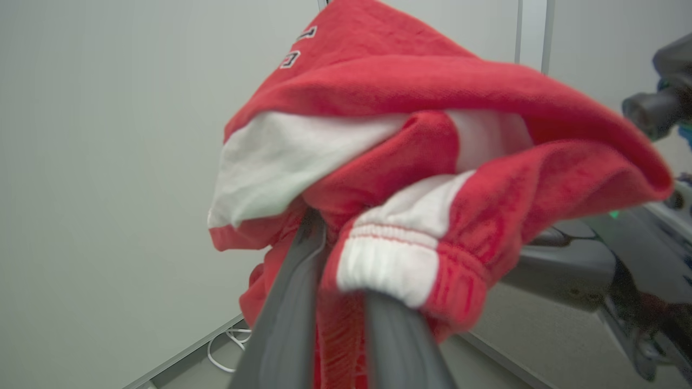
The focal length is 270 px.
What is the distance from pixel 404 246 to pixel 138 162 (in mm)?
601

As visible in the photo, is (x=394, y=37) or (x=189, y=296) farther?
(x=189, y=296)

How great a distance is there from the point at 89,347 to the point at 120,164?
0.394 meters

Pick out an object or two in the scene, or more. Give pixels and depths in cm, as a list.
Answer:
- white elastic cuff [386,264]: 6.1 cm

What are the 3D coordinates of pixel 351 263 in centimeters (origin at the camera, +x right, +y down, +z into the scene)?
(0.1, 1.9, 6.5)

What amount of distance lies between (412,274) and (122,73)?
605 mm

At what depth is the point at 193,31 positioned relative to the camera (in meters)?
0.495

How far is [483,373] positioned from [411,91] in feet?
2.286

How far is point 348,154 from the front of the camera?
0.243ft

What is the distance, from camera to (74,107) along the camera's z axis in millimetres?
420

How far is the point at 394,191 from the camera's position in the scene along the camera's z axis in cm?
7.6

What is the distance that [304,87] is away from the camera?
0.254 feet

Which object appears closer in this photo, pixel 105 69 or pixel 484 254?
pixel 484 254

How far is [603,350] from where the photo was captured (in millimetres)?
320

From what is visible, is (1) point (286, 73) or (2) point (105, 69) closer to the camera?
(1) point (286, 73)

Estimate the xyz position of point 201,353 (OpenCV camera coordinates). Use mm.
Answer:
(-385, 444, 685)

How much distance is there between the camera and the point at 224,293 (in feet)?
2.199

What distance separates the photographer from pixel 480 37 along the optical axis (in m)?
1.044
